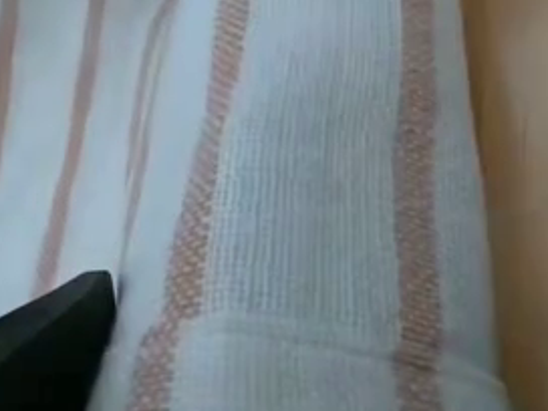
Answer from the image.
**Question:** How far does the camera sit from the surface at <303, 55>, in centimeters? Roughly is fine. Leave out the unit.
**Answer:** 11

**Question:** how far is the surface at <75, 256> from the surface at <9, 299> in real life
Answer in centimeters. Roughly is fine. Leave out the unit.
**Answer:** 2

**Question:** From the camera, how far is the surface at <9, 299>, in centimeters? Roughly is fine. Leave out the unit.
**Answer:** 18

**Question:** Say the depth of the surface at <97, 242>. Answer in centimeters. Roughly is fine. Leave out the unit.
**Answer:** 17

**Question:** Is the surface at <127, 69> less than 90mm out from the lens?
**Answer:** No.

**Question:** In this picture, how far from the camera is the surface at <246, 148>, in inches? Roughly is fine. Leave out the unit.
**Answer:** 4

